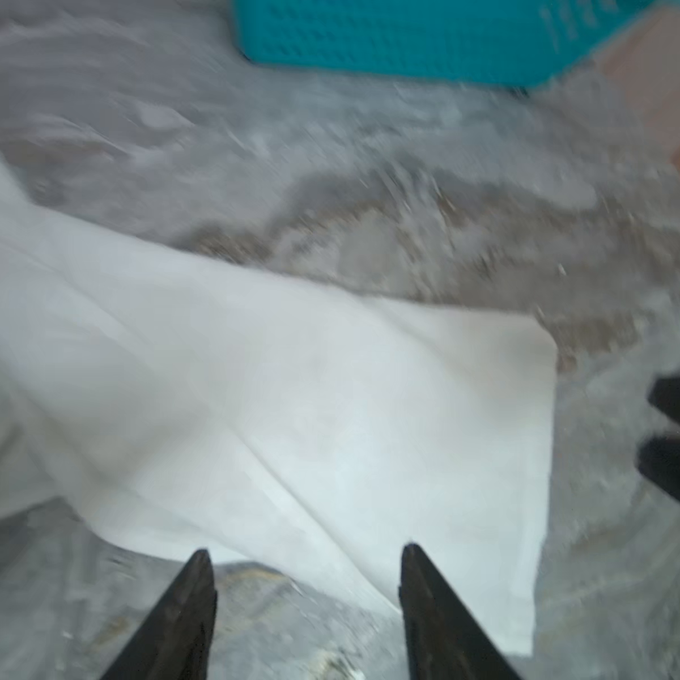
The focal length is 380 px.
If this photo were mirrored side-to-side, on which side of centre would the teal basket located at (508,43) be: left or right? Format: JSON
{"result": "left"}
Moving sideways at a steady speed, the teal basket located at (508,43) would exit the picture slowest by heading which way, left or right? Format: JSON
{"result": "left"}
